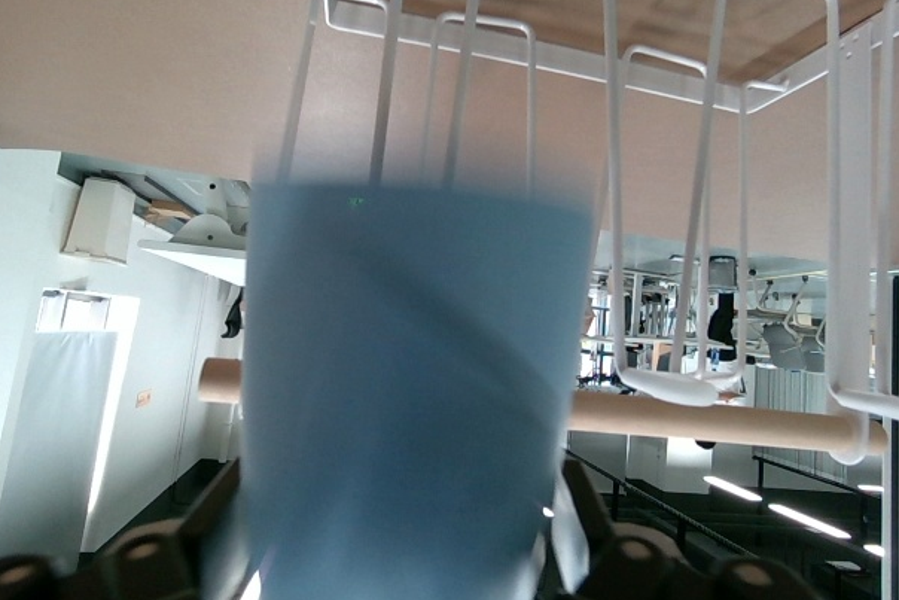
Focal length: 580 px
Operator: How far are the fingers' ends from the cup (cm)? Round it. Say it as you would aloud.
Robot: Eight centimetres.
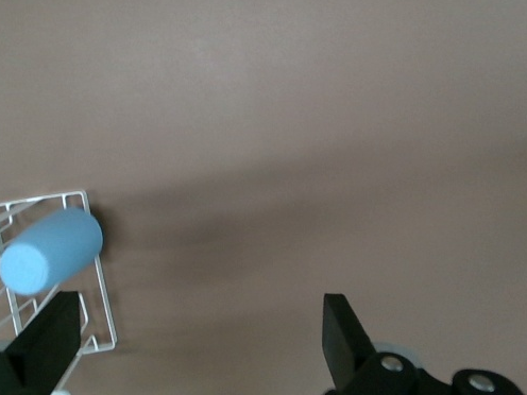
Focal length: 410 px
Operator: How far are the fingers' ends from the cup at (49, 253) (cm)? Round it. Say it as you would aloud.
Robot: Thirty-three centimetres.
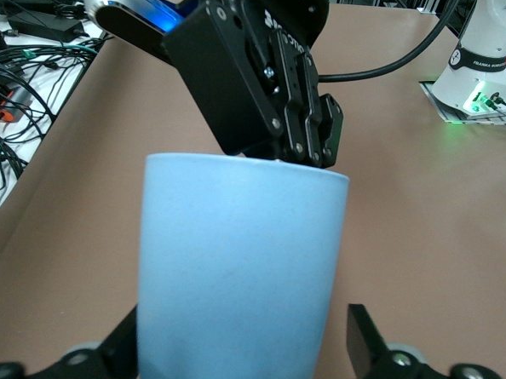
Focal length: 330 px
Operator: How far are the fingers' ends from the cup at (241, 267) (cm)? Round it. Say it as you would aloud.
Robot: Six centimetres.
